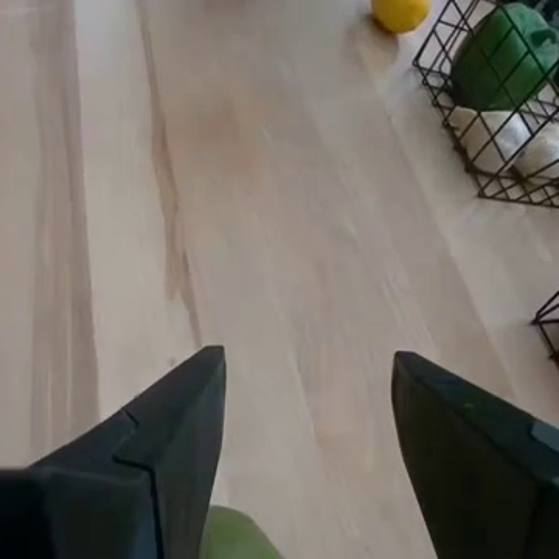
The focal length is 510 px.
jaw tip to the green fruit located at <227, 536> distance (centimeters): 8.3
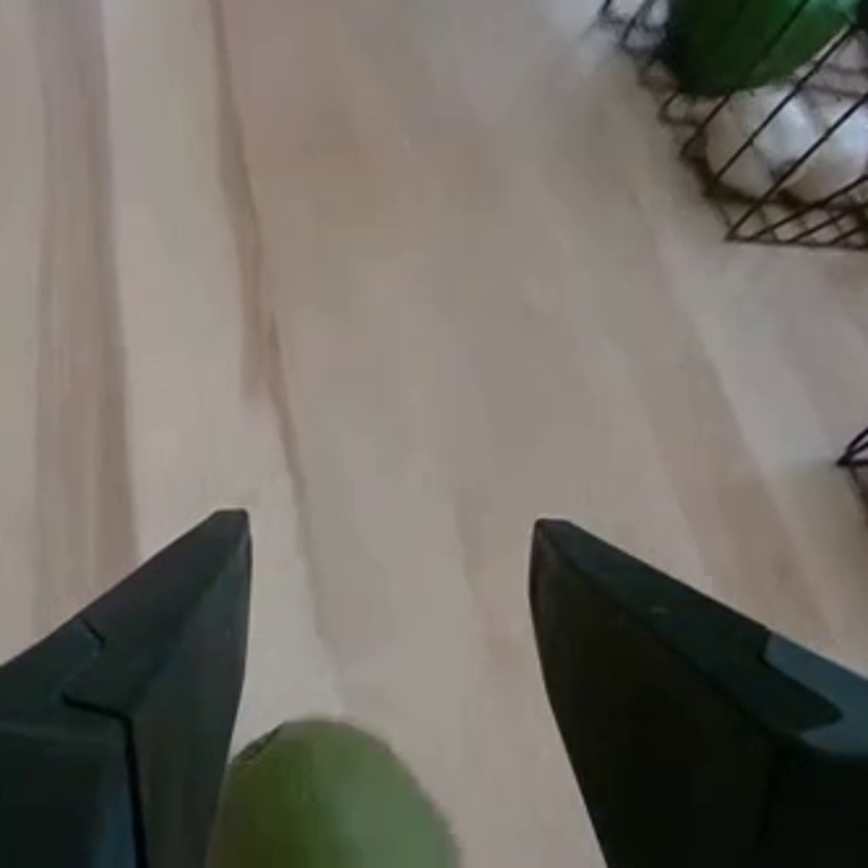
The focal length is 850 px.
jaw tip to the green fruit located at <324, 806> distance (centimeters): 7.6
